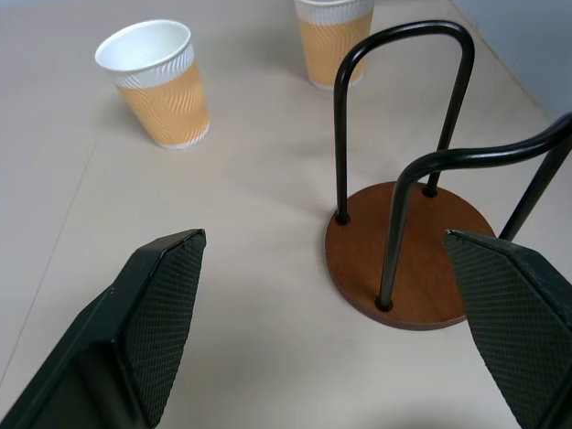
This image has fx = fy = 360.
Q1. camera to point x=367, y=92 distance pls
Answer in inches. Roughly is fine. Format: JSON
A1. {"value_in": 13}

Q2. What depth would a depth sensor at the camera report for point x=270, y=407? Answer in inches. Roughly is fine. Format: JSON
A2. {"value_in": 7}

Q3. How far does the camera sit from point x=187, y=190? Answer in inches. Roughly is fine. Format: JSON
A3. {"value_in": 11}

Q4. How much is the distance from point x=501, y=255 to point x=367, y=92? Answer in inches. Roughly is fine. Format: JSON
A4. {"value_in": 11}

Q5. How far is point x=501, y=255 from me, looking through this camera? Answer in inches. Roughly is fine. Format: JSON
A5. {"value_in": 3}

